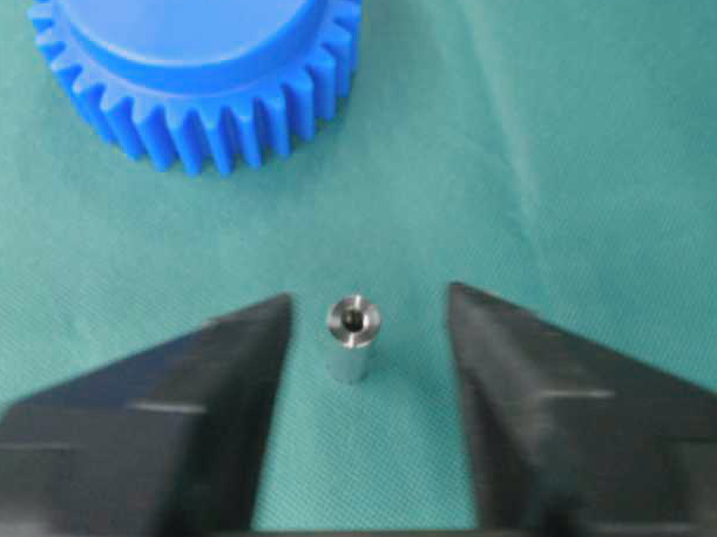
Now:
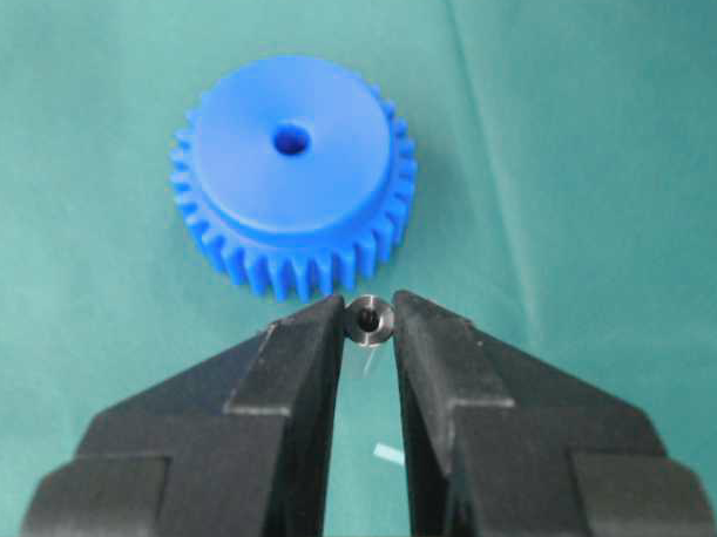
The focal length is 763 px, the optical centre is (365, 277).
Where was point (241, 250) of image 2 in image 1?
[127, 100]
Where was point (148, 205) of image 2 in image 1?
[19, 73]
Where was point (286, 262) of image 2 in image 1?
[191, 112]
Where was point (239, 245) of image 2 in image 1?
[125, 94]
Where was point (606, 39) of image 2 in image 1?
out of view
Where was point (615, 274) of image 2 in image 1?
[625, 118]
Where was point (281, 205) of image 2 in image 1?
[174, 31]
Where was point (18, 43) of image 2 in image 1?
out of view
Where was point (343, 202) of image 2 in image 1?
[259, 22]
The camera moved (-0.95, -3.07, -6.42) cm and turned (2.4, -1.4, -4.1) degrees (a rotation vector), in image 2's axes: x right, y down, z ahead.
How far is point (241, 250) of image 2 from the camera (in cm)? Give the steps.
Same point in image 1: (127, 100)
Lens distortion: small
Corrected for the turn = (127, 100) rotated by (-2.4, 1.4, 4.1) degrees = (161, 119)
Disparity in y = 119 - 250 = -131 px
Pixels from centre = 119 - 277 = -158 px
Depth = (focal length * move down - pixels from centre * move ahead) / disparity = (763 * (-3.07) - (-158) * (-6.42)) / (-131) = (-2342.41 - 1014.36) / (-131) = -3356.77 / (-131) = 25.6 cm
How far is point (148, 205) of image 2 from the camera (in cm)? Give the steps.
Same point in image 1: (19, 73)
Lens distortion: small
Corrected for the turn = (19, 73) rotated by (-2.4, 1.4, 4.1) degrees = (59, 86)
Disparity in y = 86 - 205 = -119 px
Pixels from centre = 86 - 277 = -191 px
Depth = (focal length * move down - pixels from centre * move ahead) / disparity = (763 * (-3.07) - (-191) * (-6.42)) / (-119) = (-2342.41 - 1226.22) / (-119) = -3568.63 / (-119) = 30.0 cm
